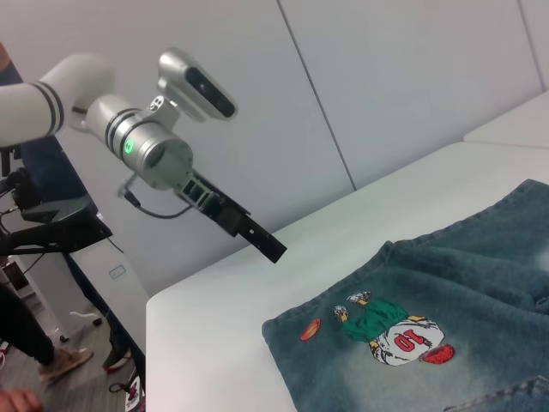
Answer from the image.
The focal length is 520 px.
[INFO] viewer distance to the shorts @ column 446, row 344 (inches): 16
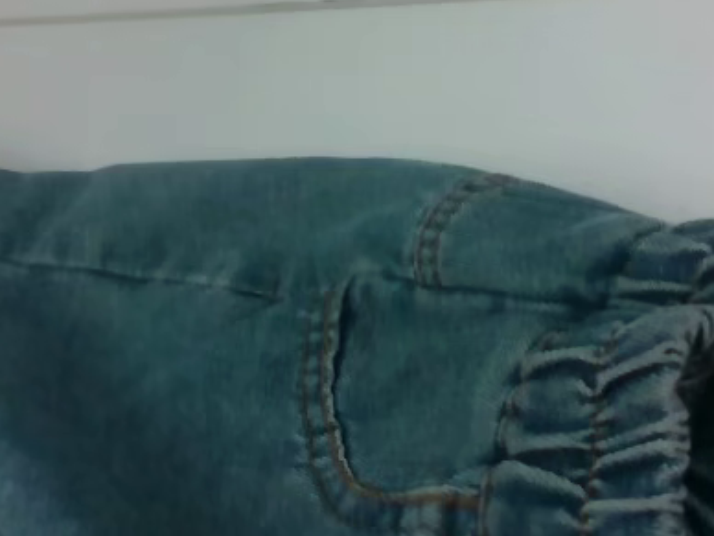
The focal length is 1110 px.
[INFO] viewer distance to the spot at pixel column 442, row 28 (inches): 14
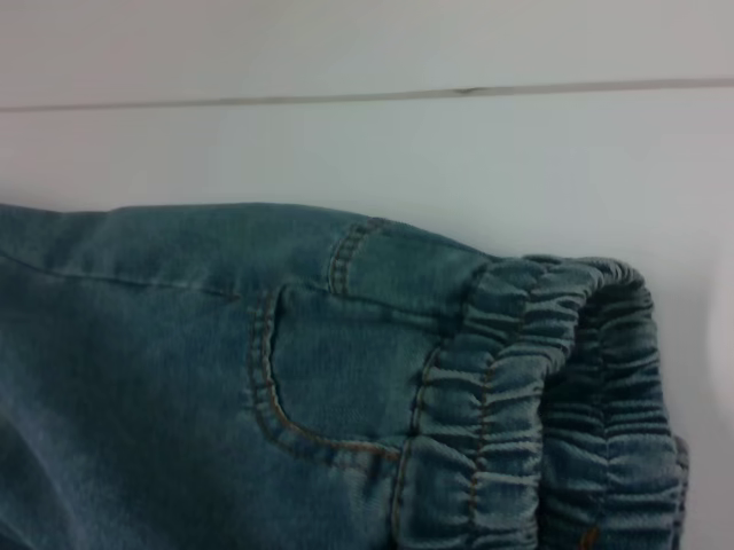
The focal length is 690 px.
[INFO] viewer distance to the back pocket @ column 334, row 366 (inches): 10
